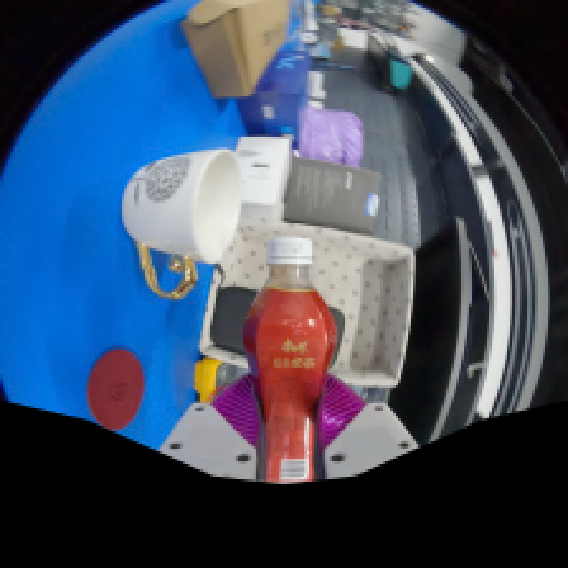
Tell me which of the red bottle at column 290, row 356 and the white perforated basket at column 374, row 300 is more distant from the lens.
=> the white perforated basket
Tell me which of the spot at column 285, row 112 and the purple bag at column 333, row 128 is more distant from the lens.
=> the purple bag at column 333, row 128
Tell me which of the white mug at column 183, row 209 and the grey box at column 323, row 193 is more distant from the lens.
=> the grey box
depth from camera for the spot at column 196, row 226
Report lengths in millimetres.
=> 133 millimetres
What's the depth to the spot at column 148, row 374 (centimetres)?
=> 22.2 centimetres
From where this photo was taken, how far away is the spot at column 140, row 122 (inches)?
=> 5.1 inches
